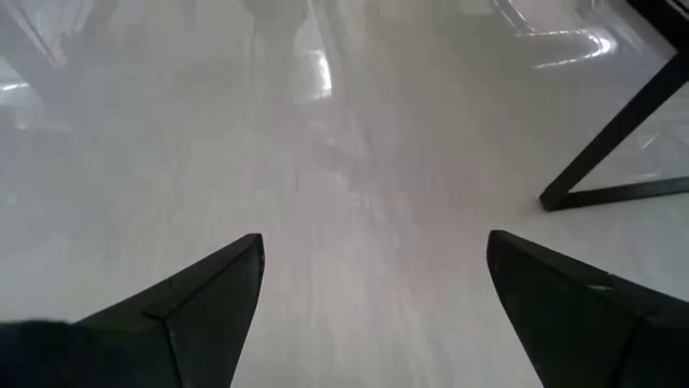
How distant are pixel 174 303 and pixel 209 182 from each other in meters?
0.166

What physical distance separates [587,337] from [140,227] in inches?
8.37

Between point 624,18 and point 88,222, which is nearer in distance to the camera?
point 88,222

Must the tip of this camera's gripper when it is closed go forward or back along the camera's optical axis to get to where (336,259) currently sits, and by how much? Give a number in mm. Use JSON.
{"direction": "forward", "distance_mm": 87}

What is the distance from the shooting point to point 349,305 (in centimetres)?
18.3

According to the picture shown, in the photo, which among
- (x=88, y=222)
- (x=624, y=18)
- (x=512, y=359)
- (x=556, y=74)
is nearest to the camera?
(x=512, y=359)

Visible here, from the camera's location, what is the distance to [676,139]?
0.254 metres

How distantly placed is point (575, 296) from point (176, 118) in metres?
0.253

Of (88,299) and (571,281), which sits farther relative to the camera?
(88,299)

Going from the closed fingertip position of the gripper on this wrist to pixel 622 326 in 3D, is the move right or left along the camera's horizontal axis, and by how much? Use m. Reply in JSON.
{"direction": "right", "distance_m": 0.039}

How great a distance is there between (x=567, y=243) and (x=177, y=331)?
0.719 ft

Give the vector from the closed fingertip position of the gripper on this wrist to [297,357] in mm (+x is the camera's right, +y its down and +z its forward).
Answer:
(-33, 61, 60)

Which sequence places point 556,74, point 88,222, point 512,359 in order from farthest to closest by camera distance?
point 556,74 > point 88,222 > point 512,359

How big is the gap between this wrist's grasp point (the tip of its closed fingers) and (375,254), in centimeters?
9.1

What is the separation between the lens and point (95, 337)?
0.145ft

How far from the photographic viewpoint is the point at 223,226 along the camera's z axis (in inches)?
8.01

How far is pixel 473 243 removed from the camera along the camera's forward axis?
0.672 feet

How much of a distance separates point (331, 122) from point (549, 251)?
183 millimetres

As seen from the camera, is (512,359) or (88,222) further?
(88,222)

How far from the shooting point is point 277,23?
1.015 feet

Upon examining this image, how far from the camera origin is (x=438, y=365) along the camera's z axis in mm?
170

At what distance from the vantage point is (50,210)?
0.204 meters

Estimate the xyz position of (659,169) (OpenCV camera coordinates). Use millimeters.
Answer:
(218, -17, 239)

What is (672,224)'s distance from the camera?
216mm

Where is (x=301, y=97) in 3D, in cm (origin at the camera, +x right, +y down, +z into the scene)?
(-3.1, -7.2, 26.1)

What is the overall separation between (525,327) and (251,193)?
16.8 centimetres

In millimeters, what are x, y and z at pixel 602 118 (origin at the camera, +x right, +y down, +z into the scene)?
(197, -58, 263)
